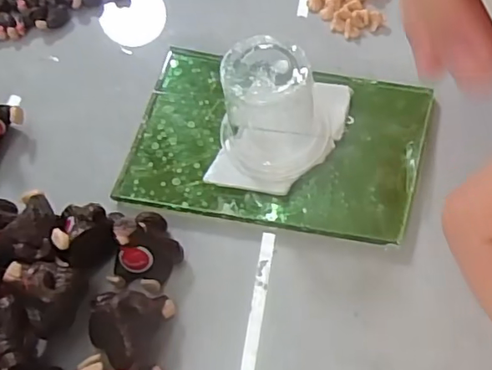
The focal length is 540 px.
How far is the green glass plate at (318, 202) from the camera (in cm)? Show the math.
Opposite edges: (139, 124), (419, 170)
True size ≈ 10.4 cm
Size in the image = √((419 - 139)² + (170 - 124)²) = 284 px
Distance = focal length × true size / size in the image = 540 × 10.4 / 284 = 19.8 cm
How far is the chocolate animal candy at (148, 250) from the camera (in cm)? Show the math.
Opposite edges: (148, 211), (148, 283)
True size ≈ 2.3 cm
Size in the image = 283 - 211 = 72 px
Distance = focal length × true size / size in the image = 540 × 2.3 / 72 = 17.2 cm
